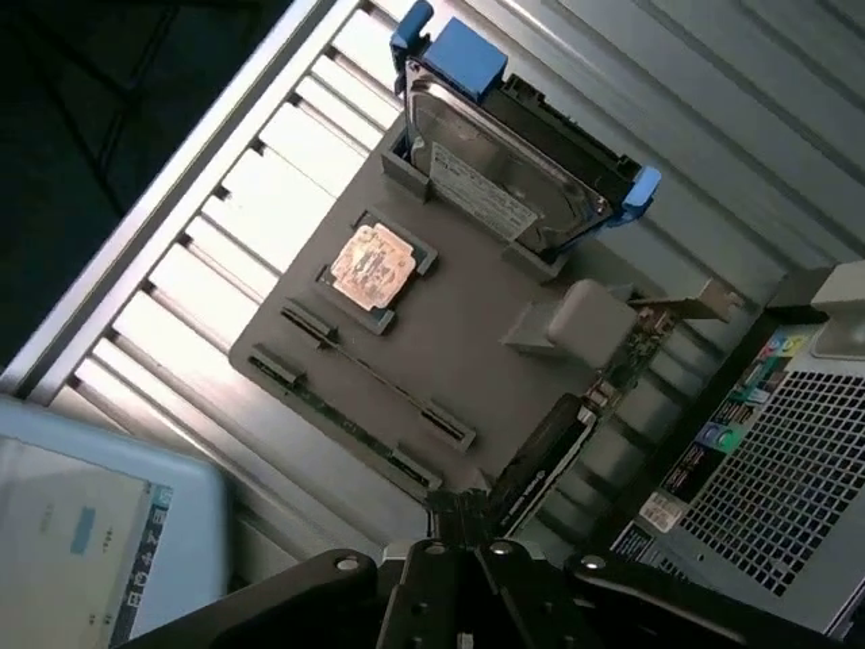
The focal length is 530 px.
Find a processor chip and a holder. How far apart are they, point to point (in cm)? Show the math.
Processor chip: pixel (368, 264), depth ≈ 33.3 cm
Holder: pixel (460, 338), depth ≈ 34.7 cm
Gap across the image ≈ 7.5 cm
Depth gap = 34.7 - 33.3 = 1.4 cm
Distance = √(gap across the image² + depth gap²) = √(7.5² + 1.4²) = 7.6 cm
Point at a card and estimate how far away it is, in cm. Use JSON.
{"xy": [548, 440], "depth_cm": 28.8}
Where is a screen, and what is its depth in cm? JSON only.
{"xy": [81, 529], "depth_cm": 31.6}
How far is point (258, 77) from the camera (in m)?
0.353
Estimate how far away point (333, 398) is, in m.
0.347
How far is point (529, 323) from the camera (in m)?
0.315
